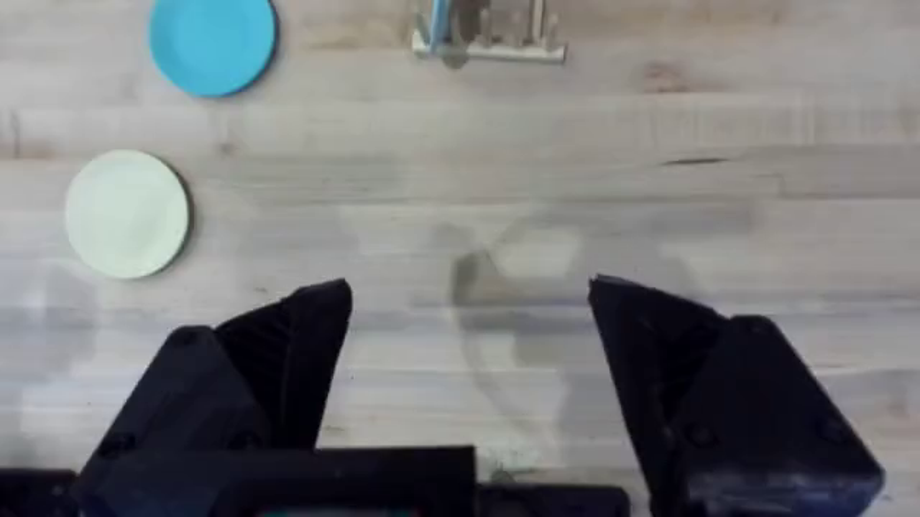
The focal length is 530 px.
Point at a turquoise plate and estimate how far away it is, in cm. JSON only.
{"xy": [212, 35], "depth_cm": 46.3}
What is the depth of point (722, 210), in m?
0.44
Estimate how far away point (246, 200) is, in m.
0.47
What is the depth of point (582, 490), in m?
0.45
